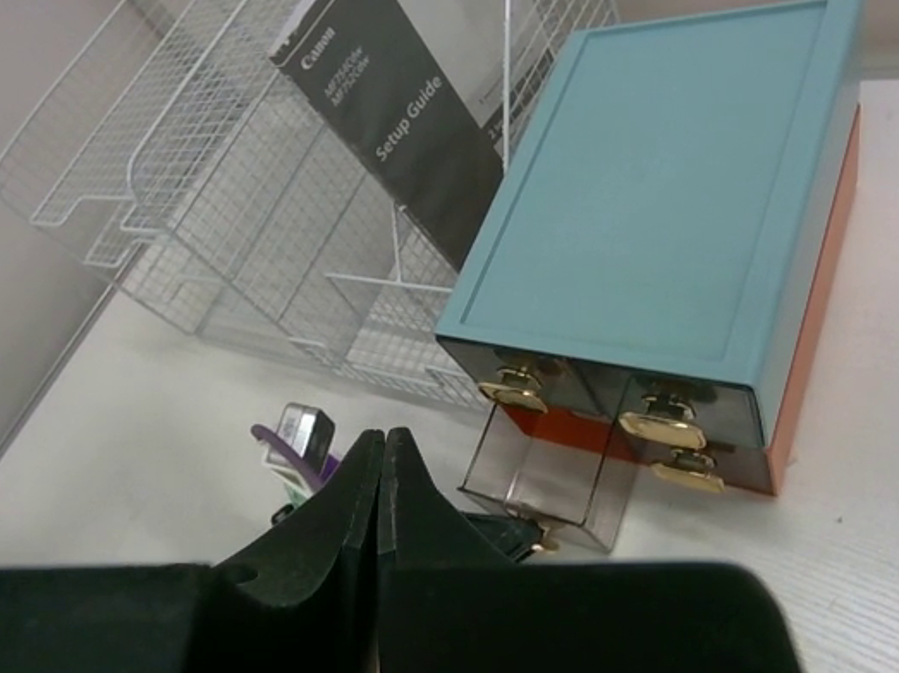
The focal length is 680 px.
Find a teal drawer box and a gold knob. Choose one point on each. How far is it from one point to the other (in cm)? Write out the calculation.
Teal drawer box: pixel (636, 277), depth ≈ 32.6 cm
Gold knob: pixel (518, 388), depth ≈ 35.9 cm
Difference across the image ≈ 7.6 cm
Depth difference = 35.9 - 32.6 = 3.3 cm
Total distance = sqrt(difference across the image^2 + depth difference^2) = sqrt(7.6^2 + 3.3^2) = 8.3 cm
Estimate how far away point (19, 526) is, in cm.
71.8
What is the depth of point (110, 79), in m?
0.926
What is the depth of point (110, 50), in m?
0.917
